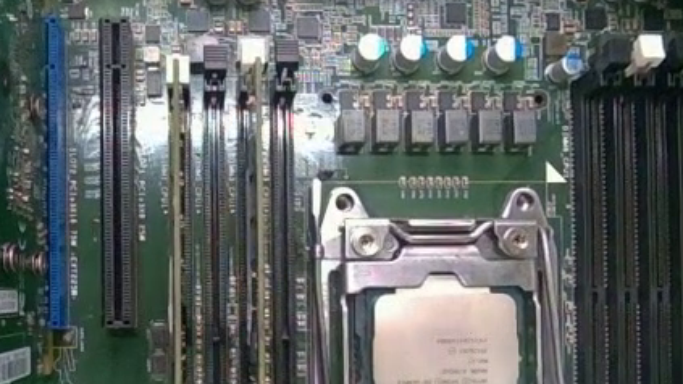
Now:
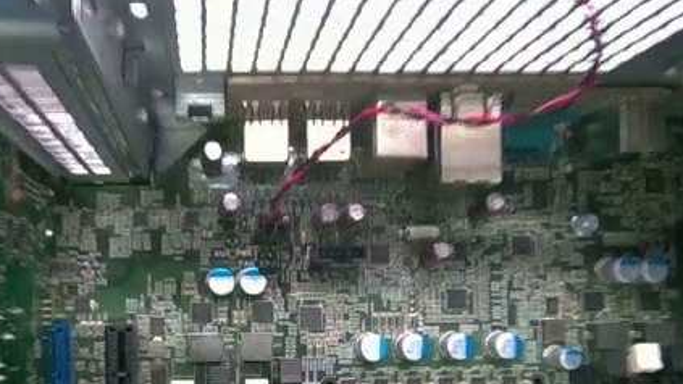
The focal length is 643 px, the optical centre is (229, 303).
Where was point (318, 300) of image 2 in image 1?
[315, 12]
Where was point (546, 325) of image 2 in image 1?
[547, 40]
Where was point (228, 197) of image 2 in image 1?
out of view
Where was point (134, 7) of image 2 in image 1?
out of view
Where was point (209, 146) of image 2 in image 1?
out of view
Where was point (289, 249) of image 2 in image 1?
out of view
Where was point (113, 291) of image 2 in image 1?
out of view
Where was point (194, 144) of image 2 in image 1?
out of view
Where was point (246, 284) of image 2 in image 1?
out of view
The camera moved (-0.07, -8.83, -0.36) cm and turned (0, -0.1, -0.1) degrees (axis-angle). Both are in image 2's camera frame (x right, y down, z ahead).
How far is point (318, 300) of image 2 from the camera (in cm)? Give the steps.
Match in image 1: (315, 12)
Lens distortion: small
With the camera's turn undone = (315, 12) rotated by (0, 0.1, 0.1) degrees = (317, 12)
Disparity in y = 12 - 300 = -288 px
Pixels from centre = 12 - 303 = -291 px
Depth = (focal length × move down - pixels from centre × move ahead) / disparity = (643 × (-8.83) - (-291) × (-0.36)) / (-288) = (-5677.69 - 104.76) / (-288) = -5782.45 / (-288) = 20.1 cm
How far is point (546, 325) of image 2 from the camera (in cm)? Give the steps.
Match in image 1: (547, 40)
Lens distortion: small
With the camera's turn undone = (547, 40) rotated by (0, 0.1, 0.1) degrees = (549, 40)
Disparity in y = 40 - 325 = -285 px
Pixels from centre = 40 - 303 = -263 px
Depth = (focal length × move down - pixels from centre × move ahead) / disparity = (643 × (-8.83) - (-263) × (-0.36)) / (-285) = (-5677.69 - 94.68) / (-285) = -5772.37 / (-285) = 20.3 cm
